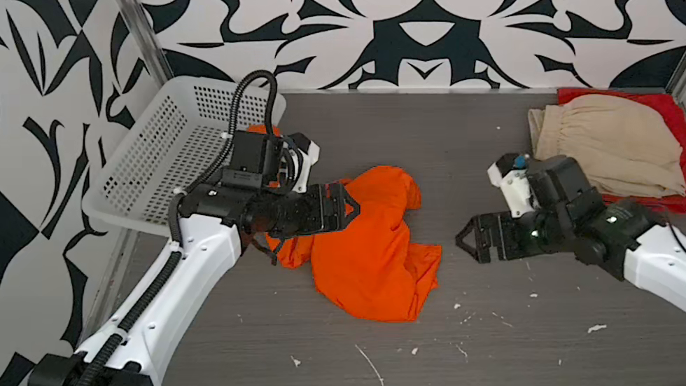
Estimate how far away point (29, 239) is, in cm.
81.7
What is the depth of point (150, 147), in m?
1.063
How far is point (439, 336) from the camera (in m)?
0.881
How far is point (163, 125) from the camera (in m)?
1.094
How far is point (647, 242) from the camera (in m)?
0.559
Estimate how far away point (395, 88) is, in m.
1.289
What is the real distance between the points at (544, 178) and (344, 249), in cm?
41.0
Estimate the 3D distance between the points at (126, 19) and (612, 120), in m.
1.018
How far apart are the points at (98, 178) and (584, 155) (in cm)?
91.1
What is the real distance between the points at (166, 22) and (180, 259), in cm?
78.1
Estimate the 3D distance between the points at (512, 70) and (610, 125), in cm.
27.8
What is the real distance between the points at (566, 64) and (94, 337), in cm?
107.9
